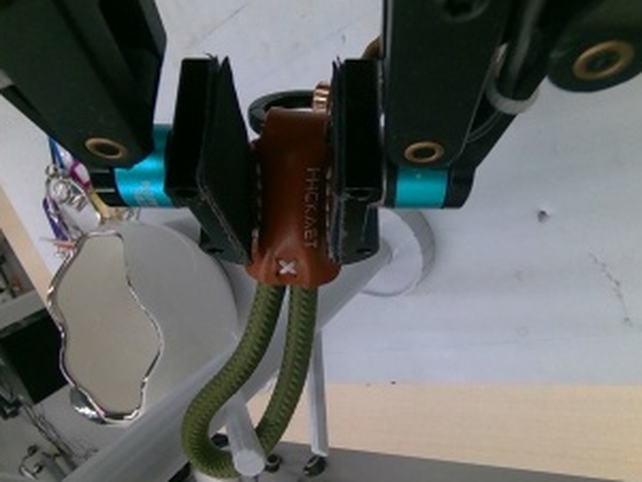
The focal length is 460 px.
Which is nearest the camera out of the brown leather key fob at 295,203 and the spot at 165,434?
brown leather key fob at 295,203
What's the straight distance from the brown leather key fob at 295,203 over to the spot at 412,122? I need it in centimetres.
3.7
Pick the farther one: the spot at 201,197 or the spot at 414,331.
spot at 414,331
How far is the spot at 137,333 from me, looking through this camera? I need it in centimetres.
34.9
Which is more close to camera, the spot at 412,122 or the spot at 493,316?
spot at 412,122
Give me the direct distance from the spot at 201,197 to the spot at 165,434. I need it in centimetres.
9.4
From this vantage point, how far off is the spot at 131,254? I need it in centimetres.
26.7
